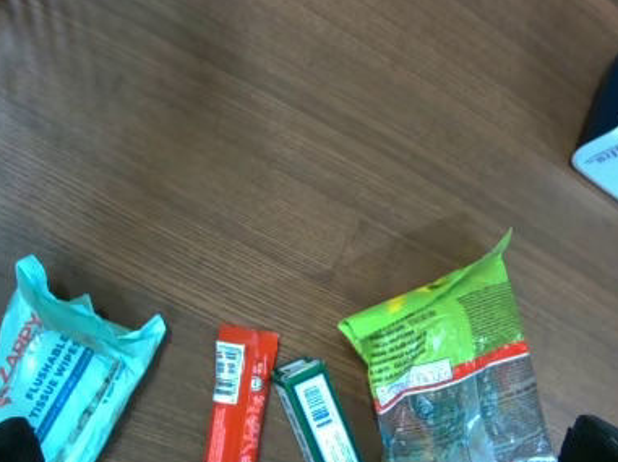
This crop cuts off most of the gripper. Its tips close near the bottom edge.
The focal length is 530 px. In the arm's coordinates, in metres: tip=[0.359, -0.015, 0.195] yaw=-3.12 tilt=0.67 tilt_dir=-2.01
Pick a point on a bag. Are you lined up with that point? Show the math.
Bag: pixel (438, 341)
Spot straight below the gripper: (177, 368)
Error right in the image ≈ 0.143 m
Error up in the image ≈ 0.015 m
Image right, in the arm's axes = (cos(yaw), sin(yaw)) = (cos(-3.12), sin(-3.12)) = (-1.000, -0.022)
Image up, in the arm's axes = (-sin(yaw), cos(yaw)) = (0.022, -1.000)
Move = error right · image right + error up · image up = 0.143 · (-1.000, -0.022) + 0.015 · (0.022, -1.000) = (-0.143, -0.018) m
Goal = tip + move = (0.359, -0.015) + (-0.143, -0.018) = (0.216, -0.033) m
Distance to move = √((-0.143)² + (-0.018)²) = 0.144 m
Lined up (within 0.02 m)? 0.144 ≥ 0.02, so no
